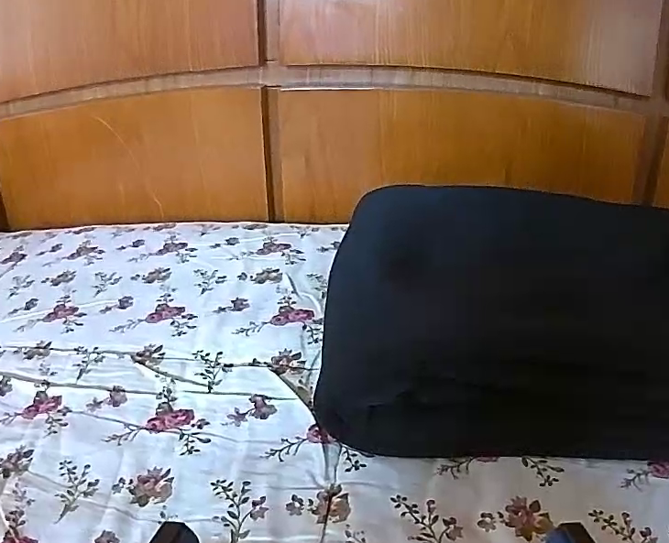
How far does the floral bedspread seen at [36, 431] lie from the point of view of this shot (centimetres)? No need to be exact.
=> 31 centimetres.
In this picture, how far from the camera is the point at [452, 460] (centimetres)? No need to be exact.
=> 27 centimetres.
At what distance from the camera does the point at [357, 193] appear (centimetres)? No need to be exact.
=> 58 centimetres.
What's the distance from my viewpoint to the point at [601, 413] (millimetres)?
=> 257 millimetres.
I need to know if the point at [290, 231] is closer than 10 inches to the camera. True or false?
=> False.
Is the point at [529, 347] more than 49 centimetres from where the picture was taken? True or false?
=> False.
